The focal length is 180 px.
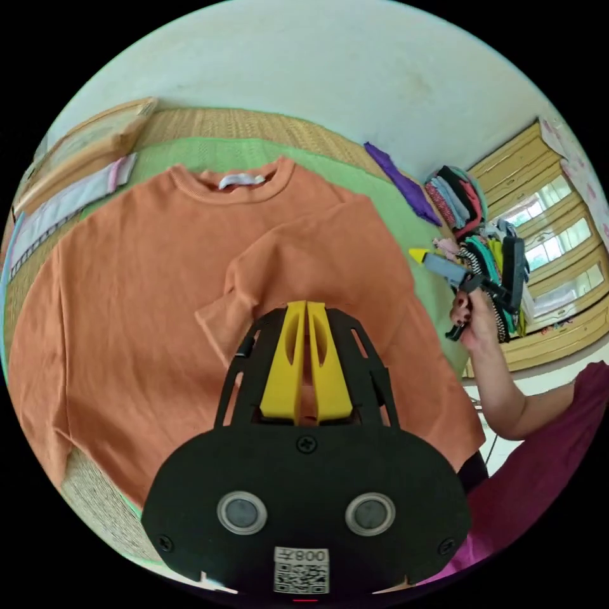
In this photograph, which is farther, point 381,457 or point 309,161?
point 309,161

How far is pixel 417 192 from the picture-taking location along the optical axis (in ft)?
2.581

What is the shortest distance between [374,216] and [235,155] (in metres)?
0.364

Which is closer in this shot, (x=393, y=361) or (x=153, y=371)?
(x=153, y=371)

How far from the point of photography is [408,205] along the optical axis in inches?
26.45

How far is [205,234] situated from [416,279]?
20.26 inches

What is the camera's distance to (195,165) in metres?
0.242

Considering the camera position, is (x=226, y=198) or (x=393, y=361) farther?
(x=393, y=361)

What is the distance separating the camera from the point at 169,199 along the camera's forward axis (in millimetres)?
195

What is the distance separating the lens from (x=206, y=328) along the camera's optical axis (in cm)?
18.7

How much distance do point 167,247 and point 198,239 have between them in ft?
0.150

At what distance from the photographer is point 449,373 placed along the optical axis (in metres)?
0.356

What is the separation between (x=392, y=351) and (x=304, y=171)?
0.416 metres

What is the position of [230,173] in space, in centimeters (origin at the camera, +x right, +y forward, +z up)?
(-14.9, 26.9, 26.6)

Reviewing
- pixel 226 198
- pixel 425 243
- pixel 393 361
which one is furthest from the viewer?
pixel 425 243

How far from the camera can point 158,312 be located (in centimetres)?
16.8

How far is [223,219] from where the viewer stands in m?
0.234

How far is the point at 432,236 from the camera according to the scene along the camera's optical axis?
2.288 feet

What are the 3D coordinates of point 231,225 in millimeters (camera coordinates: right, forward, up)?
(-114, 239, 127)

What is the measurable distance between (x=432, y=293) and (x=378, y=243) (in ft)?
0.933

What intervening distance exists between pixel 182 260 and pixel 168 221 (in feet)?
0.240

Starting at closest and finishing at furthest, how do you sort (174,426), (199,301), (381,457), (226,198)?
(381,457) → (174,426) → (199,301) → (226,198)

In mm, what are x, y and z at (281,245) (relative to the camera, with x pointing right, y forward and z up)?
(-34, 228, 86)
